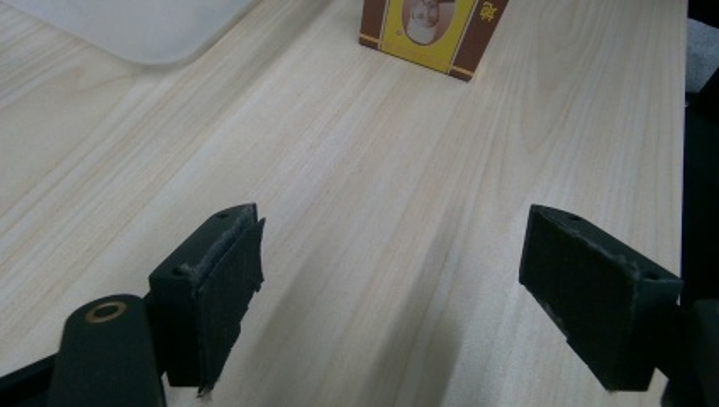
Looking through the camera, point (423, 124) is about 6.5 inches away.
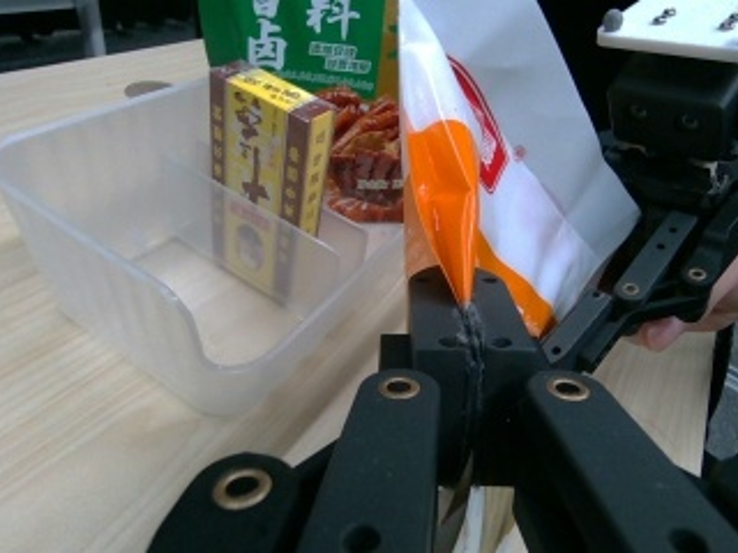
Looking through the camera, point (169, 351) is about 8.4 inches away.
